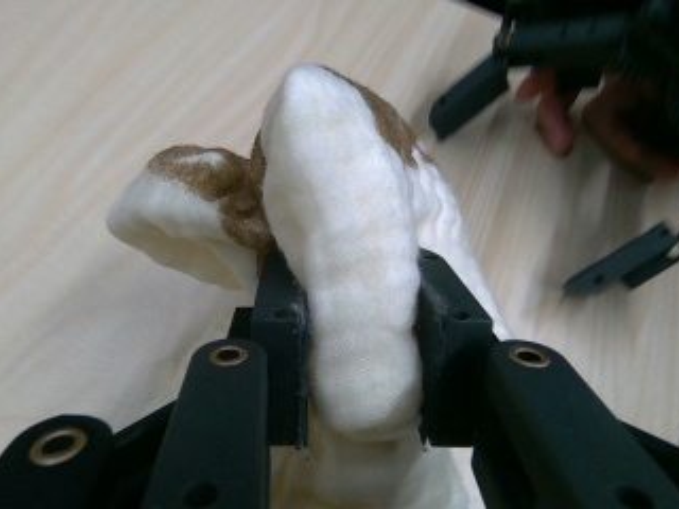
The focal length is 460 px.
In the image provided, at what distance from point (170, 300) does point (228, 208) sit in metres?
0.077

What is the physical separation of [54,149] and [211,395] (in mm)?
171

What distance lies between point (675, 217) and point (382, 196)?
22.3 centimetres

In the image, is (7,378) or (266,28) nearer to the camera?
(7,378)

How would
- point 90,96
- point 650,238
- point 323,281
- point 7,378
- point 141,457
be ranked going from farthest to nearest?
point 90,96, point 650,238, point 7,378, point 323,281, point 141,457

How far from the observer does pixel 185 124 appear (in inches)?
8.10

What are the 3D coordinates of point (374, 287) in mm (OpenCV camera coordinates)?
(6, 6, 82)

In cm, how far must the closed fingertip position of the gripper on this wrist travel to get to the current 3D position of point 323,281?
3.2

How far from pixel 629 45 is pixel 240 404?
0.685 ft

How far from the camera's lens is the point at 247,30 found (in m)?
0.252

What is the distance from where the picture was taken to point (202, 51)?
0.236 m

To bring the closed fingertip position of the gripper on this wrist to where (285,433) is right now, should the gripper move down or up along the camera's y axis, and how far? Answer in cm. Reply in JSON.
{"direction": "down", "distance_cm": 2.4}

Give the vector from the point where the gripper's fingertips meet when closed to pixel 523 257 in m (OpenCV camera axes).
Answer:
(0.077, -0.006, 0.090)

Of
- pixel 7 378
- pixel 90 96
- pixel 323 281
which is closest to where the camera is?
pixel 323 281

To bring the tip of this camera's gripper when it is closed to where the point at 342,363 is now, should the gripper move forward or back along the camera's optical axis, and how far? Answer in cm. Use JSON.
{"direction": "back", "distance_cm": 3.3}

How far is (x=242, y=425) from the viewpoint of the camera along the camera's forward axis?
0.183 ft

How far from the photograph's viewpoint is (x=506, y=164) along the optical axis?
0.234 meters

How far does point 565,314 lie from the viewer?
0.631 ft

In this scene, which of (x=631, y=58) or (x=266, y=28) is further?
(x=266, y=28)

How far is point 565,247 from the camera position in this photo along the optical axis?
0.212 metres

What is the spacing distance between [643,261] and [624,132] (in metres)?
0.094

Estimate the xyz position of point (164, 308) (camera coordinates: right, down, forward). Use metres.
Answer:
(-0.061, 0.019, 0.157)

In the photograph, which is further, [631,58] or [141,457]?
[631,58]

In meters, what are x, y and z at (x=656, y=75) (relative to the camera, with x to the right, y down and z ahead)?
(0.123, -0.070, 0.186)

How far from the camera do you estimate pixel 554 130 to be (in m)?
0.239

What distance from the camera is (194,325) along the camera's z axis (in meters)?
0.156

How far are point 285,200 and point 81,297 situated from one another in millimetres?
107
